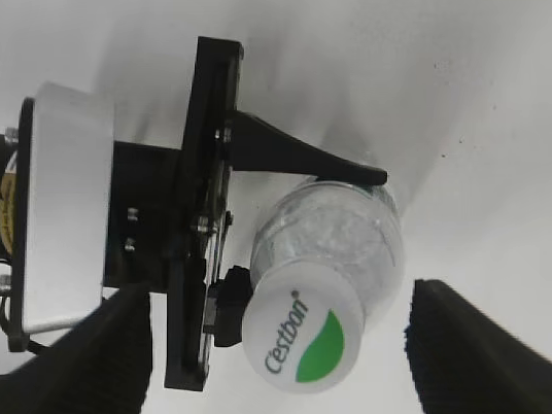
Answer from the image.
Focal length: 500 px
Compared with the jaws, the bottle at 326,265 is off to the right.
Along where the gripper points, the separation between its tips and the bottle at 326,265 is 0.014 m.
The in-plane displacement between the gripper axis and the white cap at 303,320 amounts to 0.005 m right and 0.003 m down.
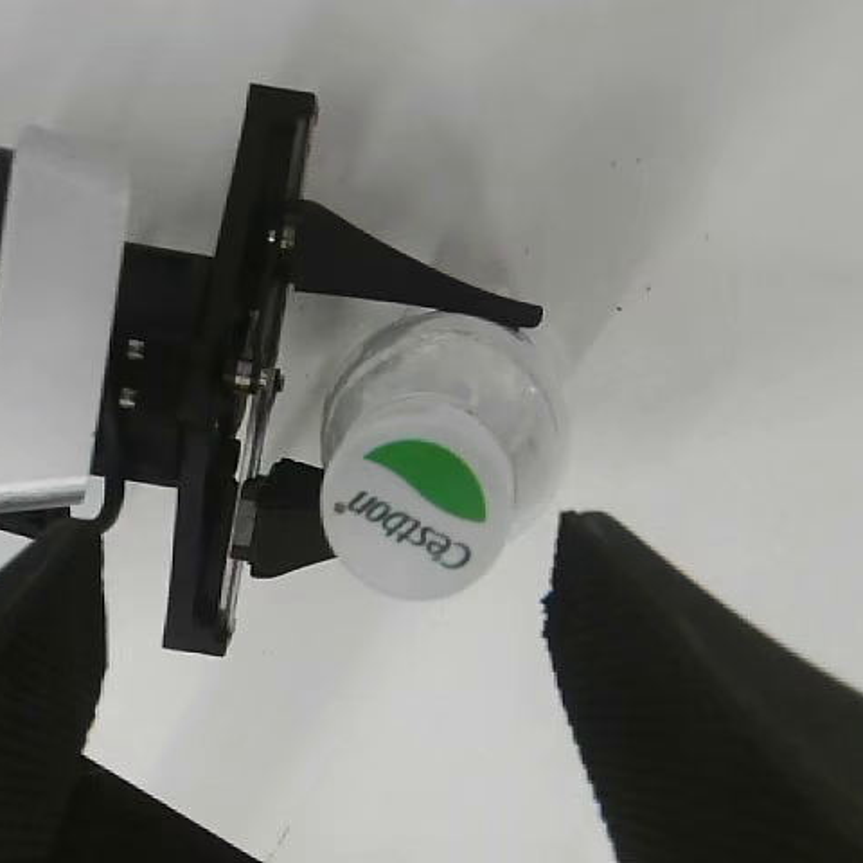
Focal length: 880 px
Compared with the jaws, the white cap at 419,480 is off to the right.
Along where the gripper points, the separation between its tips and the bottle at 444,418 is 0.031 m.
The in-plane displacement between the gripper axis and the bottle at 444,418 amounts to 0.020 m right and 0.010 m up.
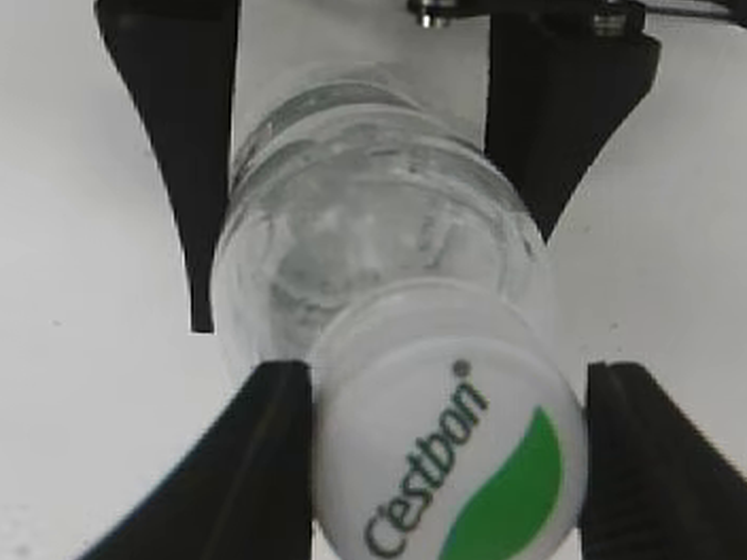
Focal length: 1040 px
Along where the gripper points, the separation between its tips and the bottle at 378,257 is 0.038 m.
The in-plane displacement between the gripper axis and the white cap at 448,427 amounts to 0.000 m left and 0.008 m up.
